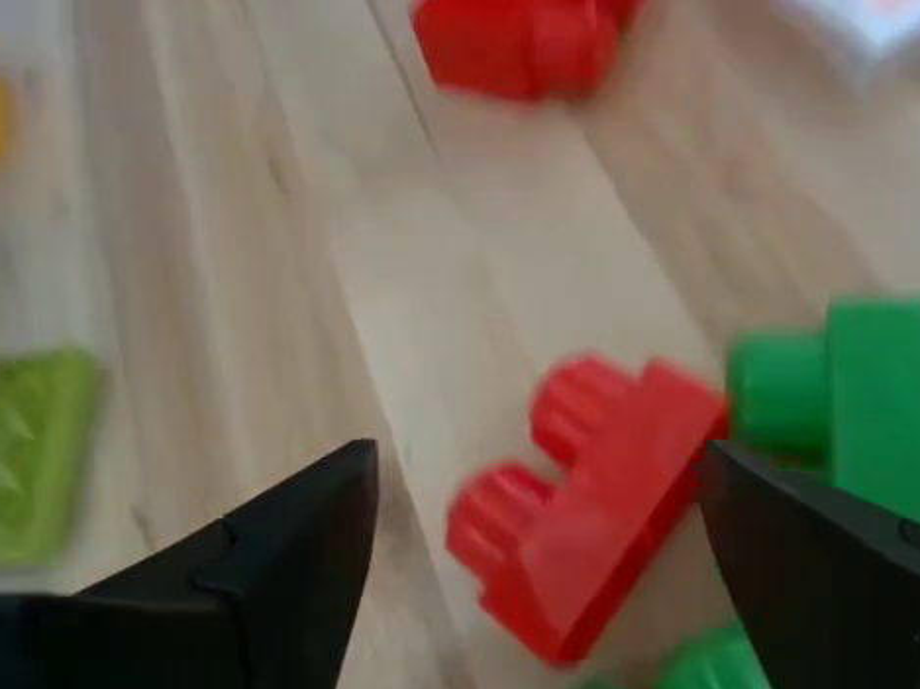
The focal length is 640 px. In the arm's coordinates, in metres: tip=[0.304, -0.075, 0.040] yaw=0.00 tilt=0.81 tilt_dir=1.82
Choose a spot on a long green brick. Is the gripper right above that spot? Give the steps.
Long green brick: pixel (889, 428)
Going straight down, the gripper lands at: (568, 497)
Offset right in the picture ~ 0.062 m
Offset up in the picture ~ 0.010 m
Picture right, in the arm's axes = (cos(yaw), sin(yaw)) = (cos(0.00), sin(0.00)) = (1.000, 0.000)
Picture up, in the arm's axes = (-sin(yaw), cos(yaw)) = (0.000, 1.000)
Move = offset right * picture right + offset up * picture up = 0.062 * (1.000, 0.000) + 0.010 * (0.000, 1.000) = (0.062, 0.010) m
Goal = tip + move = (0.304, -0.075) + (0.062, 0.010) = (0.366, -0.065) m
Length of the move = sqrt(0.062**2 + 0.010**2) = 0.063 m
Lined up (within 0.02 m)? 0.063 >= 0.02, so no
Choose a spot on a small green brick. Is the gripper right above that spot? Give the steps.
Small green brick: pixel (12, 493)
Going straight down, the gripper lands at: (568, 497)
Offset right in the picture ~ -0.163 m
Offset up in the picture ~ 0.014 m
Picture right, in the arm's axes = (cos(yaw), sin(yaw)) = (cos(0.00), sin(0.00)) = (1.000, 0.000)
Picture up, in the arm's axes = (-sin(yaw), cos(yaw)) = (0.000, 1.000)
Move = offset right * picture right + offset up * picture up = -0.163 * (1.000, 0.000) + 0.014 * (0.000, 1.000) = (-0.163, 0.014) m
Goal = tip + move = (0.304, -0.075) + (-0.163, 0.014) = (0.141, -0.061) m
Length of the move = sqrt((-0.163)**2 + 0.014**2) = 0.164 m
Lined up (within 0.02 m)? 0.164 >= 0.02, so no
